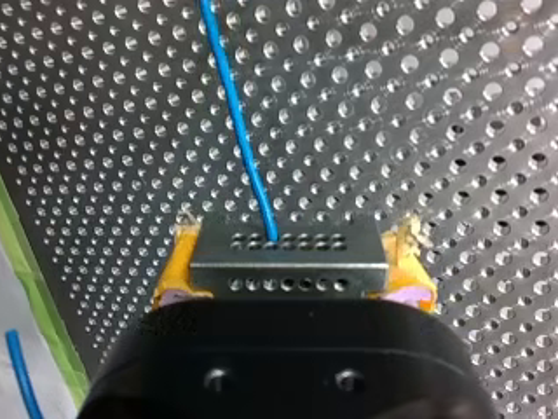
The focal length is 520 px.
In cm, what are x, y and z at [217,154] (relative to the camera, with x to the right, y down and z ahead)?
(-4.4, -3.9, 36.8)

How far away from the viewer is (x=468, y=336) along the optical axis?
34.7cm

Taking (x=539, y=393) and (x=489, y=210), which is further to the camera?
(x=539, y=393)

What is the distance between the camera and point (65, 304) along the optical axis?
53.0 cm

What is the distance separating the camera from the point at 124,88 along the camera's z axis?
1.216 ft

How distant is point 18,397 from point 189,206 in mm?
464

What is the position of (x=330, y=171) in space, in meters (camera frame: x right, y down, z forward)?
(0.033, -0.024, 0.336)

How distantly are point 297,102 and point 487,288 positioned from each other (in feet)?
0.54

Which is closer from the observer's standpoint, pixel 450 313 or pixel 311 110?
pixel 311 110

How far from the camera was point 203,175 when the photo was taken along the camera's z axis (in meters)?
0.38

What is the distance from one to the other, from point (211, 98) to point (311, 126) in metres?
0.07

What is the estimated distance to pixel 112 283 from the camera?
1.581 ft

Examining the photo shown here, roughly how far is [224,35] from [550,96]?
0.609 feet

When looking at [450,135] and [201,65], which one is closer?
[450,135]

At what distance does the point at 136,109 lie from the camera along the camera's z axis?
0.37 meters

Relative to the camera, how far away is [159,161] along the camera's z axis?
1.275 ft

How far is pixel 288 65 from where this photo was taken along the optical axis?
31.2 centimetres
